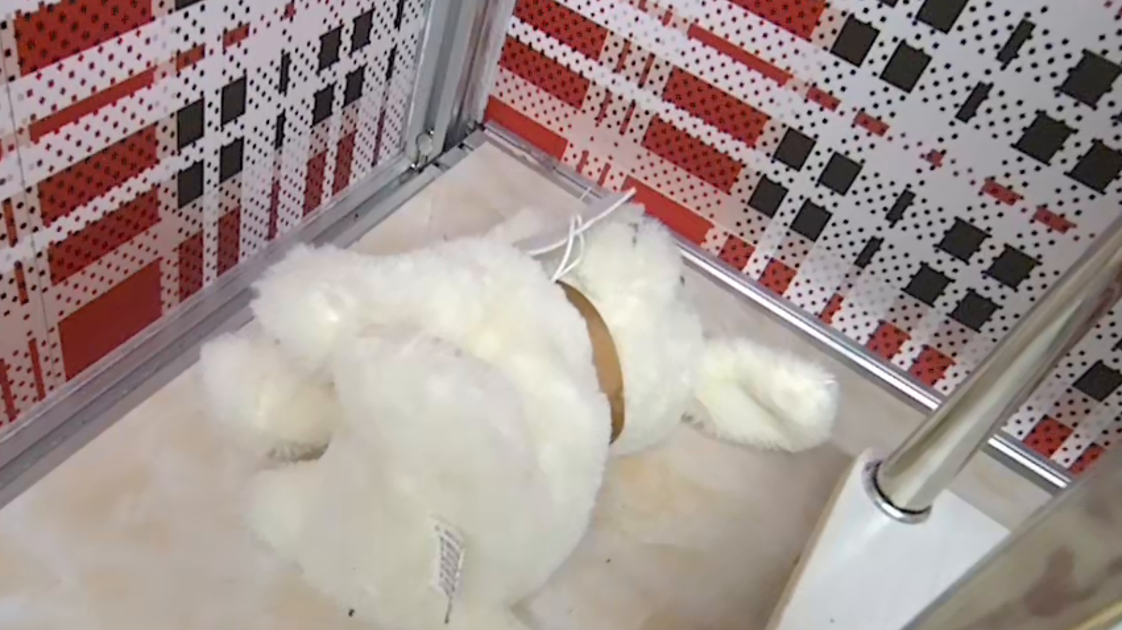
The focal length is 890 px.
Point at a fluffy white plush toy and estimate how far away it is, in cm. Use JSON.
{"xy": [446, 380], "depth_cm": 29.9}
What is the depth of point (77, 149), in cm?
38.4
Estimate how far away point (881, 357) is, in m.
0.593
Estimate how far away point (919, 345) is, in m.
0.579
